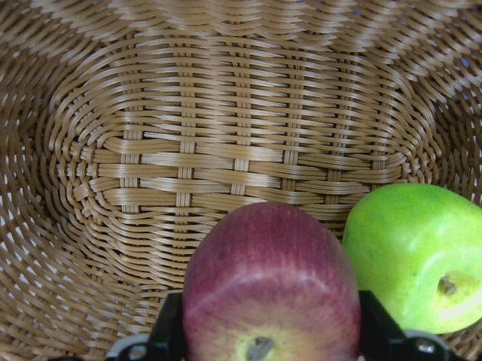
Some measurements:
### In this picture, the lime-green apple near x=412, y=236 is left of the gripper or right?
right

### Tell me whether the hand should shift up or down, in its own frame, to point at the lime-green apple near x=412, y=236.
up

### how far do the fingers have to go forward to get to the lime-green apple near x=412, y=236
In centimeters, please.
1.7 centimeters

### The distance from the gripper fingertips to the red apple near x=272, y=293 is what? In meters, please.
0.040 meters

